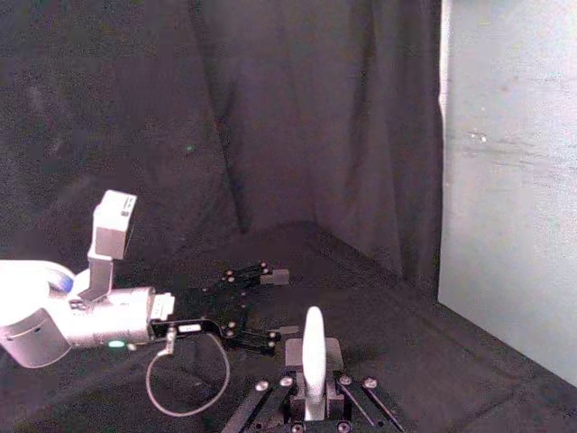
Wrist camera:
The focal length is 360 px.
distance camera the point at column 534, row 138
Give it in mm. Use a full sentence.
Relative to the camera, the point at column 534, row 138 sits at a depth of 639 millimeters.
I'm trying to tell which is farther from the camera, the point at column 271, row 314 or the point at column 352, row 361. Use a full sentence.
Of the point at column 271, row 314 and the point at column 352, row 361, the one farther from the camera is the point at column 271, row 314.
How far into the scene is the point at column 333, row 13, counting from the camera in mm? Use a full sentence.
The range from the camera to the point at column 333, row 13 is 723 millimeters.
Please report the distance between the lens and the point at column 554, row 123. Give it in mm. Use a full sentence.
From the viewpoint of this photo, the point at column 554, row 123 is 603 millimeters away.
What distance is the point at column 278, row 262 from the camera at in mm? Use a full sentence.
The distance between the lens and the point at column 278, row 262 is 712 millimeters.
